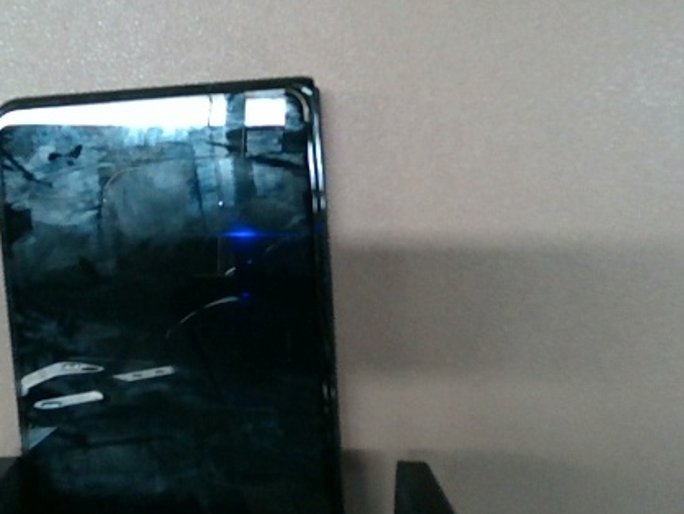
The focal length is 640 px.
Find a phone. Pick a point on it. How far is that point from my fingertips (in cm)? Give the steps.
Where the fingertips would meet: pixel (215, 477), depth ≈ 16.4 cm
Phone: pixel (164, 341), depth ≈ 13.8 cm
Ahead = object depth − fingertip depth = 13.8 − 16.4 = -2.6 cm
Right of the fingertips ≈ -0.9 cm
Down from the fingertips ≈ -3.9 cm
Total distance = √(ahead² + right² + down²) = √((-2.6)² + (-0.9)² + (-3.9)²) = 4.8 cm
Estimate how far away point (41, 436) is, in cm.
14.3
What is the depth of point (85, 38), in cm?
14.6
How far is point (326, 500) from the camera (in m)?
0.140
